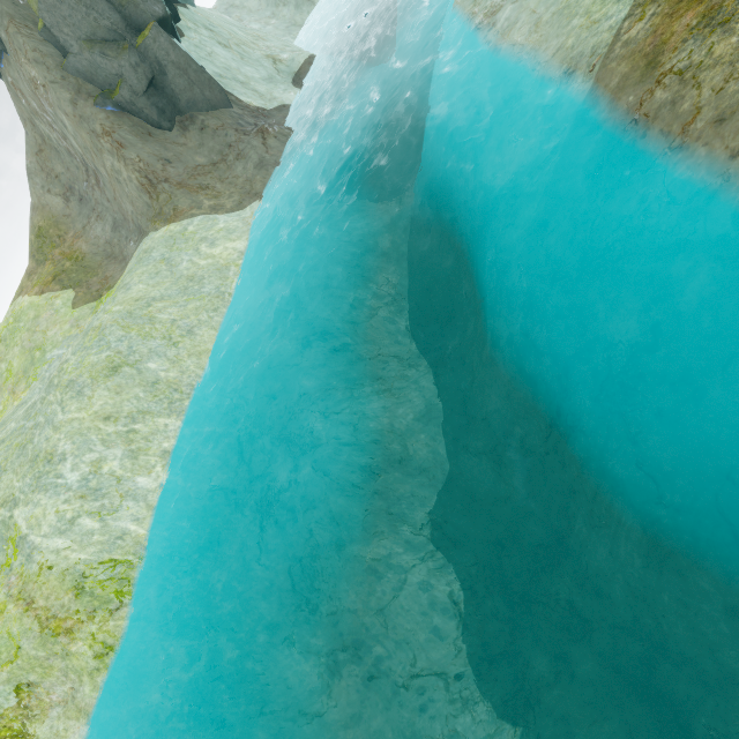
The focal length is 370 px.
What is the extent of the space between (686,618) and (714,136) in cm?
949

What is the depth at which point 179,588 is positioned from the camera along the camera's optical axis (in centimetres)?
1187

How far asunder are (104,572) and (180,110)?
2558 centimetres

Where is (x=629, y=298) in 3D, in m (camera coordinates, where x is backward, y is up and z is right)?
(-6.79, 1.30, 4.78)

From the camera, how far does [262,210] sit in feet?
68.5

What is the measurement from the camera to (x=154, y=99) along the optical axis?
22.2 metres

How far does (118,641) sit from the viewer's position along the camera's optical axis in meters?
10.9

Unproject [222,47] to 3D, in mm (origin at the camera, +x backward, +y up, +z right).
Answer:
(-26531, 23090, -10571)

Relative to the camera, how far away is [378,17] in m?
39.5

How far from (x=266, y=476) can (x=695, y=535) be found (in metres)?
11.6

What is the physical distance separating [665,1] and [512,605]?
1519 centimetres

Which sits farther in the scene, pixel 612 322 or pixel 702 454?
pixel 612 322

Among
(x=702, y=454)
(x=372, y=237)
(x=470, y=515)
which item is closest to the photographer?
(x=702, y=454)

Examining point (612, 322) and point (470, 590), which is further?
point (470, 590)

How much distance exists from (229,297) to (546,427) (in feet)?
47.1

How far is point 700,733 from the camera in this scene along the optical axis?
907 cm

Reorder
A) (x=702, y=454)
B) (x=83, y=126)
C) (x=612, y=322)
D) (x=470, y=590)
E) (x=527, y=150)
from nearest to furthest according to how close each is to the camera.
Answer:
1. (x=702, y=454)
2. (x=612, y=322)
3. (x=527, y=150)
4. (x=470, y=590)
5. (x=83, y=126)

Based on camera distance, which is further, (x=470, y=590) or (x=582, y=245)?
(x=470, y=590)

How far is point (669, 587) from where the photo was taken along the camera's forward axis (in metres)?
7.99

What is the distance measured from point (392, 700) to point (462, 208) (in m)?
15.5

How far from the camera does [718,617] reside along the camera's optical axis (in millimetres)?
7273

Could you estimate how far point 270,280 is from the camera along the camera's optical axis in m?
17.7

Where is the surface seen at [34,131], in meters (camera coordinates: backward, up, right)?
(-26.55, 17.13, -24.10)
